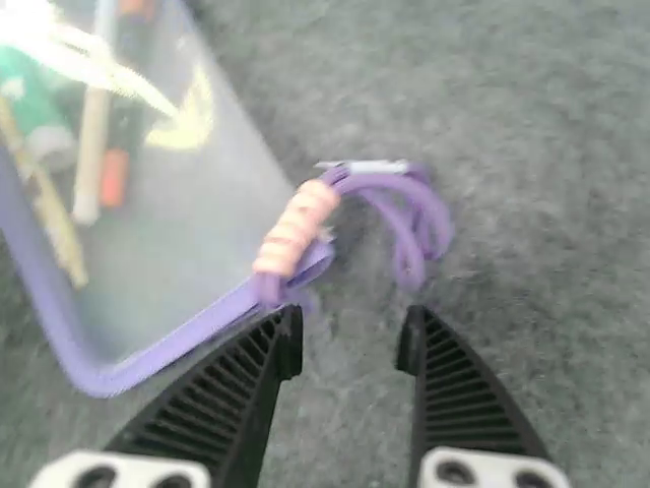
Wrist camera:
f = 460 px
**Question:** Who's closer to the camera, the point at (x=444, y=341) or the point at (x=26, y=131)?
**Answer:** point at (x=444, y=341)

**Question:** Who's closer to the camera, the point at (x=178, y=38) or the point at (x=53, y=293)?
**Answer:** point at (x=53, y=293)

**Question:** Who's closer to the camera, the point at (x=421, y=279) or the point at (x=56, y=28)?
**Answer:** point at (x=421, y=279)

